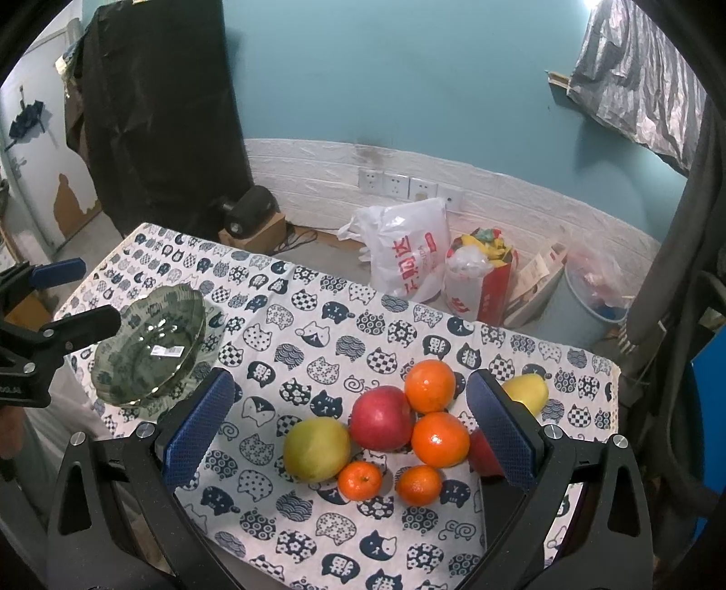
Query: Which is further off, the spot at pixel column 384, row 424 or the spot at pixel column 316, row 377?
A. the spot at pixel column 384, row 424 B. the spot at pixel column 316, row 377
Result: B
Query: What's the depth of the spot at pixel column 494, row 234 in this frame?
A. 28 inches B. 60 inches C. 13 inches D. 130 inches
Result: A
Query: How far does the camera sit from the spot at pixel column 396, row 63?
A. 39 inches B. 22 inches C. 12 inches D. 72 inches
Result: B
